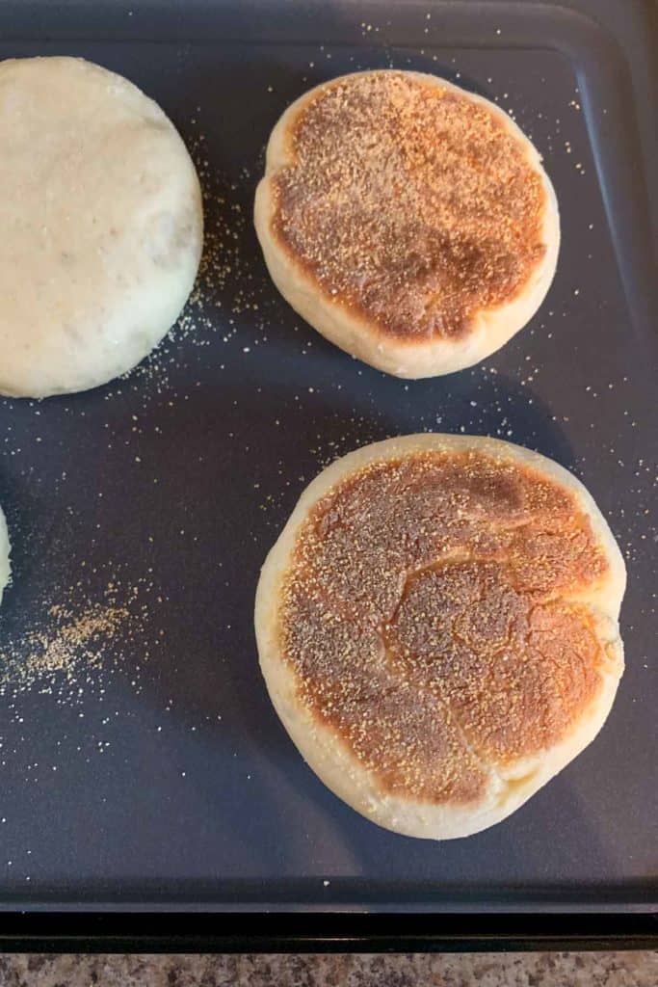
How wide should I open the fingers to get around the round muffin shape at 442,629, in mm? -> 92
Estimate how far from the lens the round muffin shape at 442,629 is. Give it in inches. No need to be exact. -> 12
